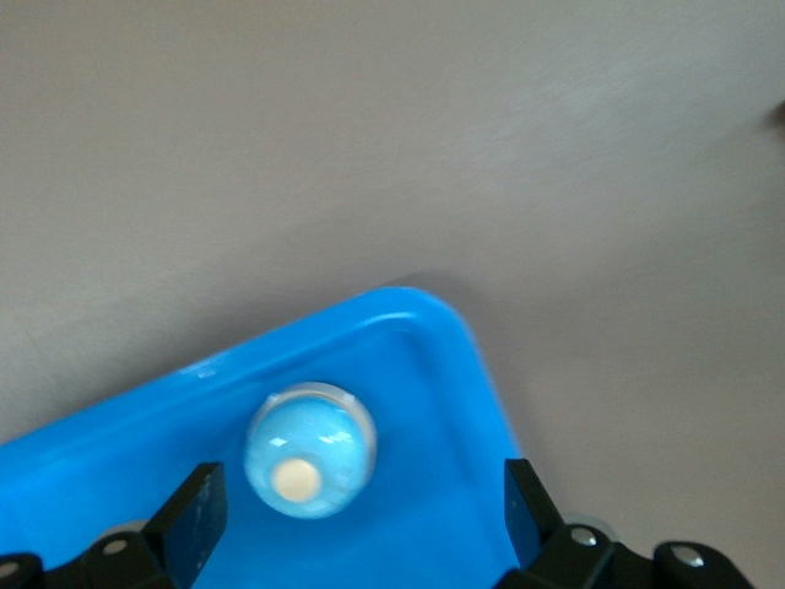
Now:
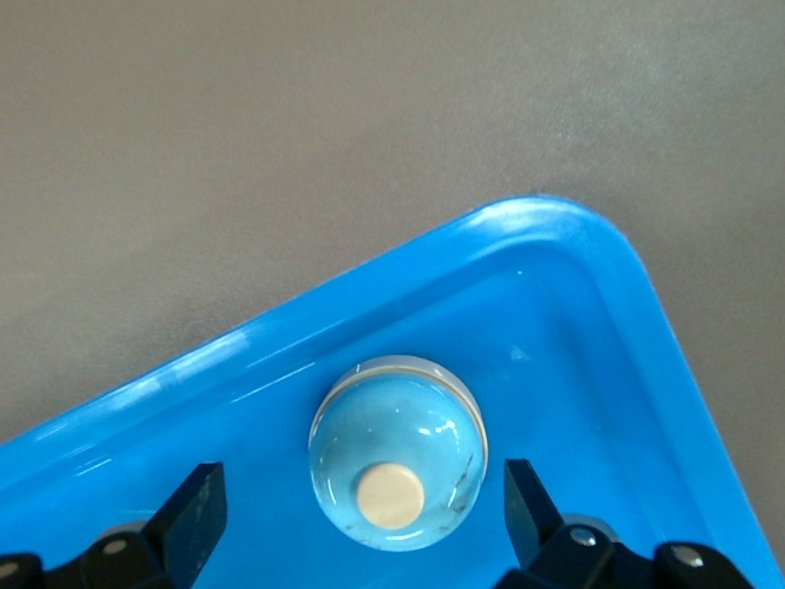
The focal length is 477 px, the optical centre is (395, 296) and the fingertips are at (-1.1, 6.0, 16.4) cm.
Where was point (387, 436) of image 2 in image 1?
[299, 440]
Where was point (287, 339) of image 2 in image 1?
[240, 369]
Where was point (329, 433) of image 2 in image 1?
[261, 436]
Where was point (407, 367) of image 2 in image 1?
[319, 392]
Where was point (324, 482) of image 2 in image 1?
[254, 469]
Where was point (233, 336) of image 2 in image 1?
[202, 364]
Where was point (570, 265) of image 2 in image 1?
[425, 334]
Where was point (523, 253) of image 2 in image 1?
[395, 323]
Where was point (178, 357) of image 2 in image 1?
[159, 376]
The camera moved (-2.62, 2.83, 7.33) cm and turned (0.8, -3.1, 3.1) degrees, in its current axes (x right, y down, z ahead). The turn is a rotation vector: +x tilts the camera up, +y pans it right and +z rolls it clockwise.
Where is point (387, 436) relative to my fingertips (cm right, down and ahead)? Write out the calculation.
Same point in image 1: (299, 440)
Lens distortion: small
Without the rotation = (299, 440) rotated by (-0.8, 3.1, -3.1) degrees = (333, 450)
Shift in x = 333 - 387 = -54 px
Pixels from centre = 333 - 395 = -62 px
Depth = (focal length * move right - pixels from centre * move ahead) / shift = (477 * (-2.62) - (-62) * 7.33) / (-54) = (-1249.74 - (-454.46)) / (-54) = -795.28 / (-54) = 14.7 cm
Right of the camera = (x - centre x) * depth / focal length = (387 - 395) * 14.7 / 477 = -0.2 cm
Down from the camera = (y - centre y) * depth / focal length = (436 - 296) * 14.7 / 477 = 4.3 cm
From the fingertips = (right, down, depth) - fingertips = (-0.2, 4.3, 14.7) - (-1.1, 6.0, 16.4) = (0.9, -1.7, -1.7) cm
Between the fingers? no
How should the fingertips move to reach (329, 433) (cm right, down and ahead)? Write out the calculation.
Same point in image 1: (261, 436)
Lens distortion: small
Without the rotation = (261, 436) rotated by (-0.8, 3.1, -3.1) degrees = (296, 448)
Shift in x = 296 - 329 = -33 px
Pixels from centre = 296 - 395 = -99 px
Depth = (focal length * move right - pixels from centre * move ahead) / shift = (477 * (-2.62) - (-99) * 7.33) / (-33) = (-1249.74 - (-725.67)) / (-33) = -524.07 / (-33) = 15.9 cm
Right of the camera = (x - centre x) * depth / focal length = (329 - 395) * 15.9 / 477 = -2.2 cm
Down from the camera = (y - centre y) * depth / focal length = (433 - 296) * 15.9 / 477 = 4.6 cm
From the fingertips = (right, down, depth) - fingertips = (-2.2, 4.6, 15.9) - (-1.1, 6.0, 16.4) = (-1.1, -1.4, -0.5) cm
Between the fingers? maybe
